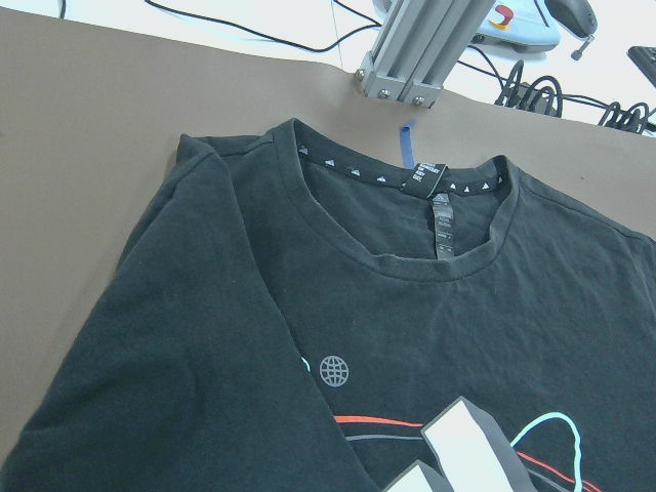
Q1. distance camera the spot at <376, 43>
Measure in inches.
A1. 15.3 inches

Q2. So how far away from us is the aluminium post @ <410, 51> in this picture? Measure in inches.
A2. 14.5 inches

Q3. How much extra distance from the camera does the spot at <552, 182> have compared with the spot at <88, 291>? Measure in inches.
A3. 6.8 inches

Q4. In the actual world, the aluminium post @ <410, 51> is how far from the spot at <88, 291>? Measure in inches.
A4. 11.2 inches

